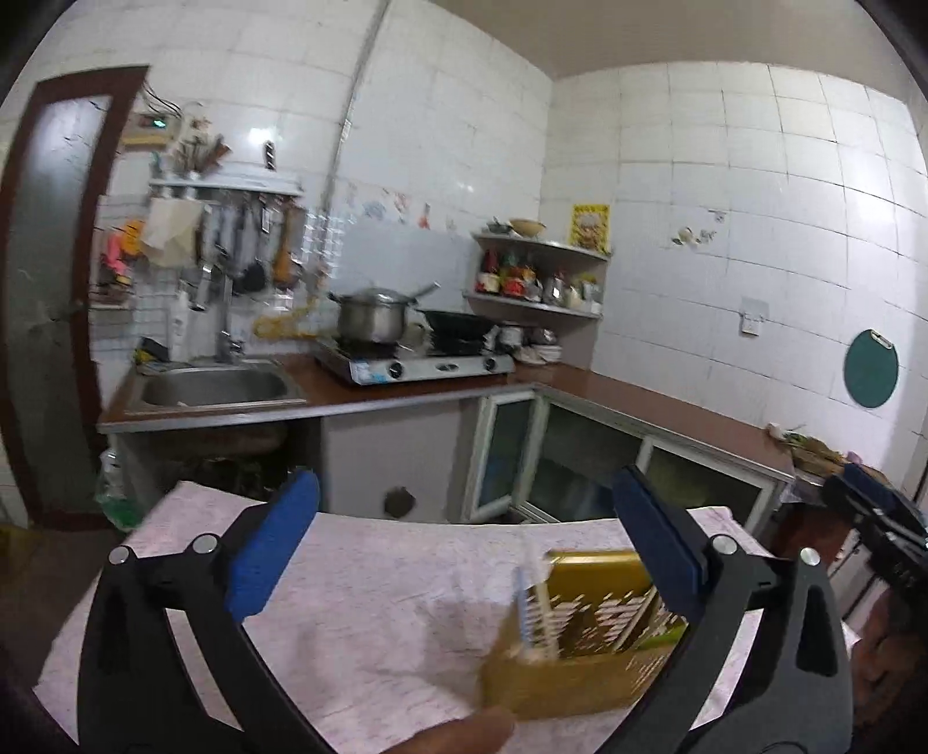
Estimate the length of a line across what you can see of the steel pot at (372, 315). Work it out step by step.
Physical size ≈ 17.9 cm
Edge pixels: (384, 288), (388, 342)
Size in the image = √((388 − 384)² + (342 − 288)²) = 54 px
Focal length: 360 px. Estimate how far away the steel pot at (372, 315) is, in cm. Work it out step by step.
Depth = focal length × physical size / size in the image = 360 × 17.9 / 54 = 119.3 cm
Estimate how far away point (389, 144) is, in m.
1.336
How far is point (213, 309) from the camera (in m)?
1.032
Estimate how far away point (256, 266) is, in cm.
101.5
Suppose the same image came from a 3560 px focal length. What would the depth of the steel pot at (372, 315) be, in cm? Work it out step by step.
Depth = focal length × physical size / size in the image = 3560 × 17.9 / 54 = 1180.1 cm
